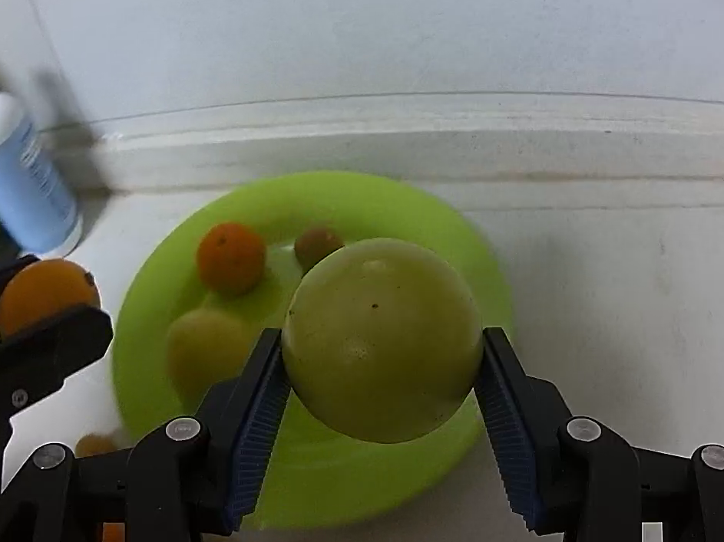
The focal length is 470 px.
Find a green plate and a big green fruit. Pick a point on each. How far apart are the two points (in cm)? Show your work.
Green plate: at (326, 477), depth: about 19.2 cm
Big green fruit: at (381, 336), depth: about 9.3 cm
Difference across the image: about 10.0 cm
Depth difference = 19.2 - 9.3 = 9.9 cm
Distance = sqrt(difference across the image^2 + depth difference^2) = sqrt(10.0^2 + 9.9^2) = 14.1 cm
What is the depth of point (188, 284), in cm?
27.4
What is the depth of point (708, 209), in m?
0.300
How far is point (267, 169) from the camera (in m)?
0.338
